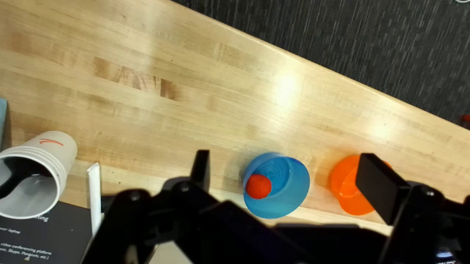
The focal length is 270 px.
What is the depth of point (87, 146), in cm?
40.3
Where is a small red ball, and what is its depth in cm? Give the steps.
Location: (259, 186)
Edge pixels: (247, 181), (270, 192)
Size in pixels = √((270 − 247)² + (192 − 181)²) = 25 px
Real size ≈ 4.2 cm
Distance from the camera = focal length × real size / size in pixels = 270 × 4.2 / 25 = 45.4 cm
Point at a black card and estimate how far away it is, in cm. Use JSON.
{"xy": [44, 234], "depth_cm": 41.8}
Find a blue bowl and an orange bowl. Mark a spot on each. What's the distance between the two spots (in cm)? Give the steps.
Blue bowl: at (290, 198), depth ≈ 49.4 cm
Orange bowl: at (341, 183), depth ≈ 50.2 cm
Difference in the image plane ≈ 10.0 cm
Depth difference = 50.2 − 49.4 = 0.8 cm
Total distance = √(difference in the image plane² + depth difference²) = √(10.0² + 0.8²) = 10.0 cm
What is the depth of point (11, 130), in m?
0.373
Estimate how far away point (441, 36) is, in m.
1.752
